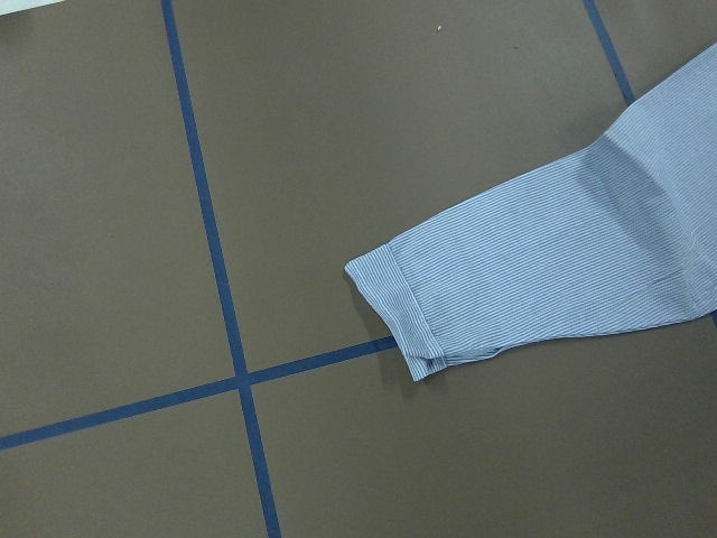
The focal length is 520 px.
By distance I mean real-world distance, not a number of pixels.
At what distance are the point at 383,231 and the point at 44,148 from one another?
1.035 feet

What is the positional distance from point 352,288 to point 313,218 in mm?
72

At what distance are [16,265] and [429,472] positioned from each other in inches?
15.28

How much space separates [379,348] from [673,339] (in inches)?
9.73

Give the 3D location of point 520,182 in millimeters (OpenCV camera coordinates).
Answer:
(144, -80, 465)

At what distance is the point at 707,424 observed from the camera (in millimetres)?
420

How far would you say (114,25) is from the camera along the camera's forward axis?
497mm

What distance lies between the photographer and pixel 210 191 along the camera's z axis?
18.17 inches

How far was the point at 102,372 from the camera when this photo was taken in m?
0.427

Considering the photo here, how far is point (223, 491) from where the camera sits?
0.407m

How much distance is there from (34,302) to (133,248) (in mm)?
93

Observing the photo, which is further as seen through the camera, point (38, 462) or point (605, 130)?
point (605, 130)

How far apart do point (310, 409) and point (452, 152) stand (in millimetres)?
256

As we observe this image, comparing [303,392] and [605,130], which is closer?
[303,392]

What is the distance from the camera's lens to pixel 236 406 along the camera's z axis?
42.2cm

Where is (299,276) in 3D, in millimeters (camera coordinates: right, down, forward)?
(-51, 4, 446)

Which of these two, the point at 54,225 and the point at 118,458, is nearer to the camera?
the point at 118,458

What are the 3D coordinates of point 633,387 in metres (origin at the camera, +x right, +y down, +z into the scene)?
(0.225, 0.094, 0.427)

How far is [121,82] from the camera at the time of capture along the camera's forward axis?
0.484m

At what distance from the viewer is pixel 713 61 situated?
0.492m

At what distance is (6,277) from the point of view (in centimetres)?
44.3
